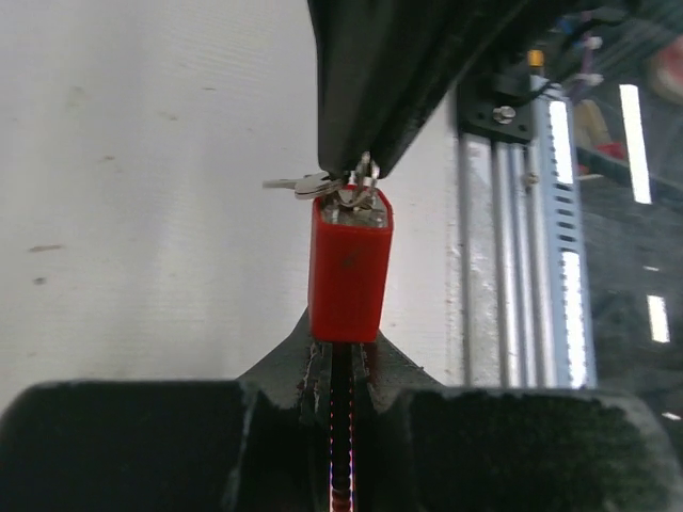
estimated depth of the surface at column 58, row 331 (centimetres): 19.9
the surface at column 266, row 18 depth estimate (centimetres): 27.7
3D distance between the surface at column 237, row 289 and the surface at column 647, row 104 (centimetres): 44.3
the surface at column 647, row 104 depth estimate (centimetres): 41.5
